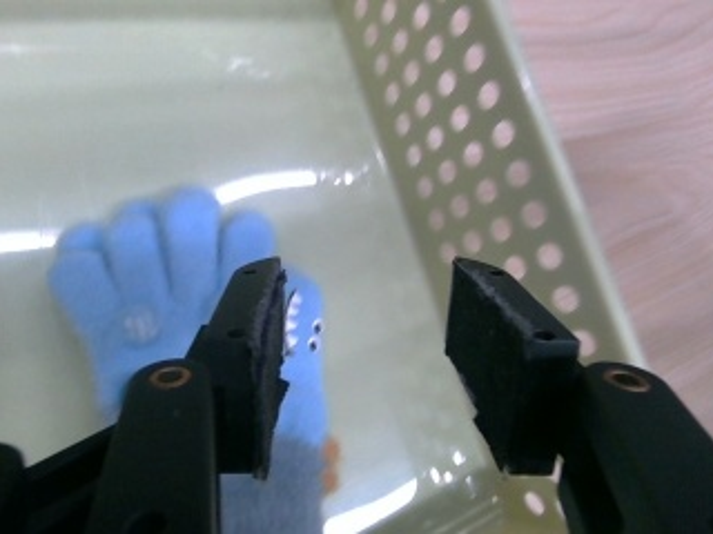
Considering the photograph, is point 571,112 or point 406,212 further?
point 571,112

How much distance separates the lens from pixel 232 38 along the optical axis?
216 mm

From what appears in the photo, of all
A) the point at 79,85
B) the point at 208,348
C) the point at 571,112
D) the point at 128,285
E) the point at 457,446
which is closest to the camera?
the point at 208,348

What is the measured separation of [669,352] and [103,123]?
313 mm

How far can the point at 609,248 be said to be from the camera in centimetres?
28.6

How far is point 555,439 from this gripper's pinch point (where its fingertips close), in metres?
0.056

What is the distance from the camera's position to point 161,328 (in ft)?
0.494

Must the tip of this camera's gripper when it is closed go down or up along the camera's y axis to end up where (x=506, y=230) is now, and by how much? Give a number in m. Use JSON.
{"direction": "up", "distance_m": 0.021}

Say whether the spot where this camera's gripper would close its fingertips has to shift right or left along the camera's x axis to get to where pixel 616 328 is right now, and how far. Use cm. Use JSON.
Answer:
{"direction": "right", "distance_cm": 7.8}

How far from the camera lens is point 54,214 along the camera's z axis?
0.554ft

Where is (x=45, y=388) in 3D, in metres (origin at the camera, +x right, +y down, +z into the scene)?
(-0.105, 0.041, 0.156)

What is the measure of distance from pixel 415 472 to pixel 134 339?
0.127 metres

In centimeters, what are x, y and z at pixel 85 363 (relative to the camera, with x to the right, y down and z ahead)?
(-9.5, 3.4, 16.3)

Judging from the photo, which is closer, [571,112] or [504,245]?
[504,245]

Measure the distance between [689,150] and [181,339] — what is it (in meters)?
0.356

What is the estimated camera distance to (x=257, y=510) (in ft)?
0.474

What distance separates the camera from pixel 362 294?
0.697 ft

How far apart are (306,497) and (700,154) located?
13.83 inches

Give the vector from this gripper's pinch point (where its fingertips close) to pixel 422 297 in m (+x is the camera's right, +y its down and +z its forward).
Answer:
(0.027, 0.006, 0.110)

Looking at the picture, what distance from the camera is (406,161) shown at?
220mm

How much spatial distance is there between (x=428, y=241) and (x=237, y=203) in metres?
0.086

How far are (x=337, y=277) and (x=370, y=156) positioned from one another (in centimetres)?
6.2

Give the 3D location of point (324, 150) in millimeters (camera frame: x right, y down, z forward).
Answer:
(-15, -54, 221)

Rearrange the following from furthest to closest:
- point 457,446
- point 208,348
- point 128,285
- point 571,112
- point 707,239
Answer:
1. point 707,239
2. point 571,112
3. point 457,446
4. point 128,285
5. point 208,348

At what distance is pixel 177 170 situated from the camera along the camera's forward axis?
191 millimetres

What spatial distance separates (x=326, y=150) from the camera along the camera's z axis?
22.2cm

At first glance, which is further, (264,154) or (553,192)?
(264,154)
